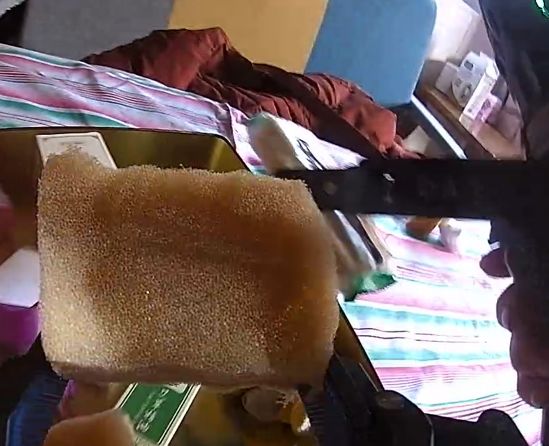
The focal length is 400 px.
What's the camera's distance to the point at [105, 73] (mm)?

458 mm

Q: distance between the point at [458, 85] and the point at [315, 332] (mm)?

1581 mm

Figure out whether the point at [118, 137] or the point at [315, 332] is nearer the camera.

The point at [315, 332]

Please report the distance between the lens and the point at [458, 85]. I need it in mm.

1384 mm

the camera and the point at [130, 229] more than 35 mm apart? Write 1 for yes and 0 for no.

1

